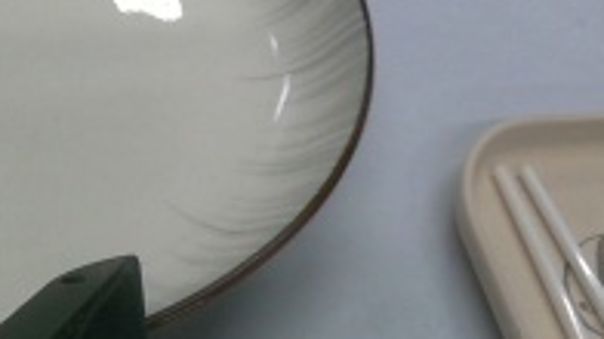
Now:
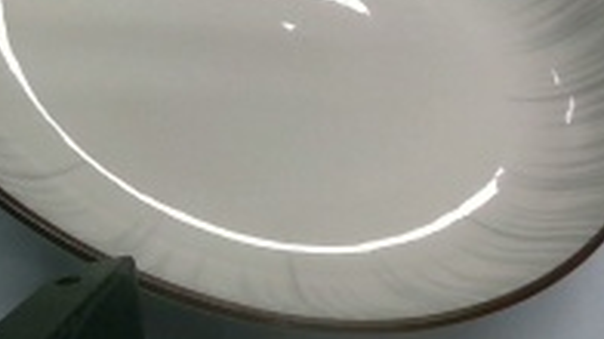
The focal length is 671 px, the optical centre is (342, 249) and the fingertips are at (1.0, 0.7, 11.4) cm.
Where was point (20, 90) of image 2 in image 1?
out of view
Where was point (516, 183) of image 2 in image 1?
[241, 172]
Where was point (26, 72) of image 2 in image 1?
out of view
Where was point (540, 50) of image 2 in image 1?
[280, 23]
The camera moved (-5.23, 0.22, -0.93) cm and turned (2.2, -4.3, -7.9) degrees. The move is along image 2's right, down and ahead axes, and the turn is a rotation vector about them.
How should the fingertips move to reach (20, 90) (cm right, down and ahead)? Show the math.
Same point in image 1: out of view, so can't triangulate
Estimated depth ≈ 14.2 cm
Right of the camera = (x − centre x) × depth / focal length = (20 − 342) × 14.2 / 671 = -6.8 cm
Down from the camera = (y − centre y) × depth / focal length = (90 − 249) × 14.2 / 671 = -3.4 cm
From the fingertips = (right, down, depth) − fingertips = (-6.8, -3.4, 14.2) − (1.0, 0.7, 11.4) = (-7.8, -4.1, 2.8) cm
Would closing now pinch that exact spot? no
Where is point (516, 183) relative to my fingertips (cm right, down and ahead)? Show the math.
Same point in image 1: (241, 172)
Lens distortion: small
With the camera's turn undone = (241, 172) rotated by (-2.2, 4.3, 7.9) degrees = (302, 189)
Parallax in x = 302 − 516 = -214 px
Pixels from centre = 302 − 342 = -40 px
Depth = (focal length × move right − pixels from centre × move ahead) / parallax = (671 × (-5.23) − (-40) × (-0.93)) / (-214) = (-3509.33 − 37.2) / (-214) = -3546.53 / (-214) = 16.6 cm
Right of the camera = (x − centre x) × depth / focal length = (516 − 342) × 16.6 / 671 = 4.3 cm
Down from the camera = (y − centre y) × depth / focal length = (183 − 249) × 16.6 / 671 = -1.6 cm
From the fingertips = (right, down, depth) − fingertips = (4.3, -1.6, 16.6) − (1.0, 0.7, 11.4) = (3.3, -2.3, 5.2) cm
Would closing now pinch that exact spot? no
